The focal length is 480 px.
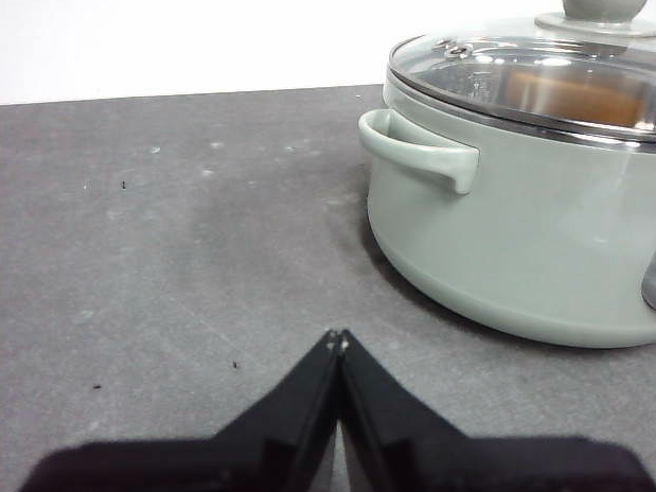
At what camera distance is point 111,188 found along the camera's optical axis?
449 millimetres

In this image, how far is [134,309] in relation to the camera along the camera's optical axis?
0.313 meters

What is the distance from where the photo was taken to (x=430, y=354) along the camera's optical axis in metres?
0.285

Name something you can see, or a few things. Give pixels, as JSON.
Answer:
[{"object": "corn", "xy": [583, 95]}]

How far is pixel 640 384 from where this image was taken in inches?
10.57

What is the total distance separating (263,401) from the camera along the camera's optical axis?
0.092 m

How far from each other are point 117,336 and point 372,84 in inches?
23.89

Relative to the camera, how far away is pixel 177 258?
361 millimetres

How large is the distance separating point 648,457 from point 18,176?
53.6 centimetres

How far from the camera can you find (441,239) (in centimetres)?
26.8

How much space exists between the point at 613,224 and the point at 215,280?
0.244 metres

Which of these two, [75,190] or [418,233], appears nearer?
[418,233]

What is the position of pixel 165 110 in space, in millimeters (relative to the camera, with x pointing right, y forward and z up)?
(-211, 636, 177)

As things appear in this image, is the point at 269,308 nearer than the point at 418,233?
No

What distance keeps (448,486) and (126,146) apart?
21.68 inches

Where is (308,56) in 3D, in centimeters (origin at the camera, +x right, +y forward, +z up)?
(-2.9, 73.0, 28.5)

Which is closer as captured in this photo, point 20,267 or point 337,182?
point 20,267

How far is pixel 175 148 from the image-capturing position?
0.530 m
